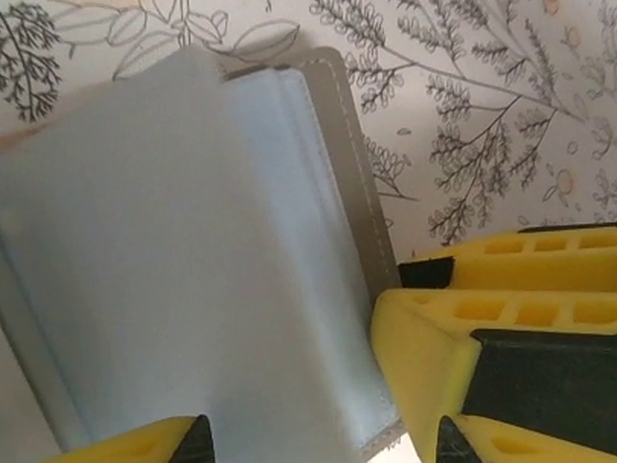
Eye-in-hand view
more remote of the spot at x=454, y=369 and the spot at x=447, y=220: the spot at x=447, y=220
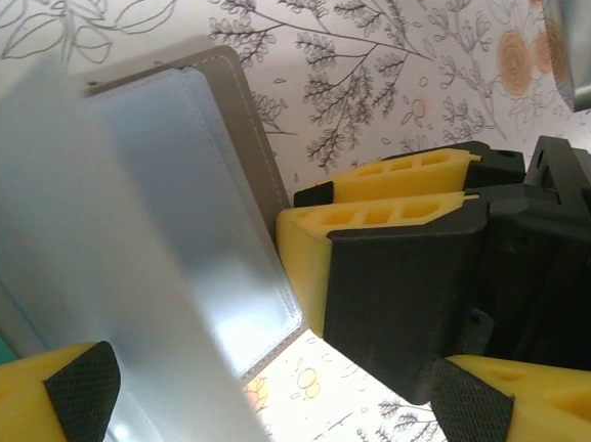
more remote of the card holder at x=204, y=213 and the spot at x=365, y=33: the spot at x=365, y=33
